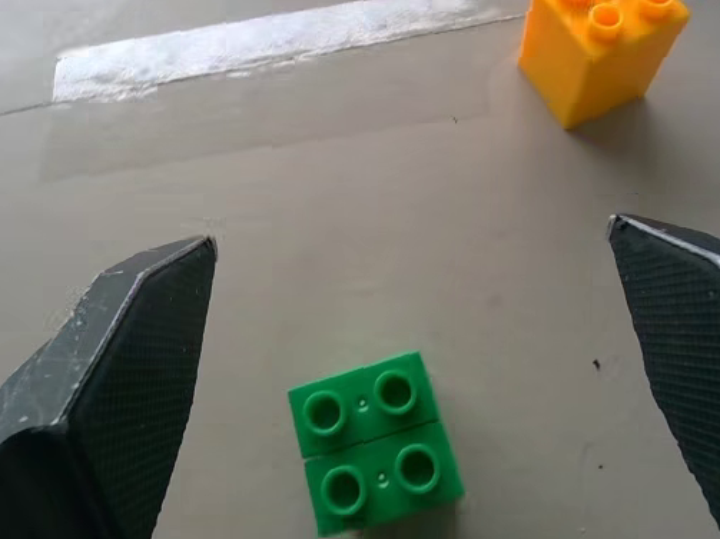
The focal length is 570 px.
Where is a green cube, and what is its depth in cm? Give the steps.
Pixel: (374, 432)
Endpoints: (348, 372), (393, 519)
Size in the image = √((393 - 348)² + (519 - 372)²) = 154 px
True size ≈ 3.2 cm
Depth = focal length × true size / size in the image = 570 × 3.2 / 154 = 11.8 cm
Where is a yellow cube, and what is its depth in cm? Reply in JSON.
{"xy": [603, 32], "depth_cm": 15.1}
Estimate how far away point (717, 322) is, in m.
0.072
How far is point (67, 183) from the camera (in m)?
0.190
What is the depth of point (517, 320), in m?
0.154
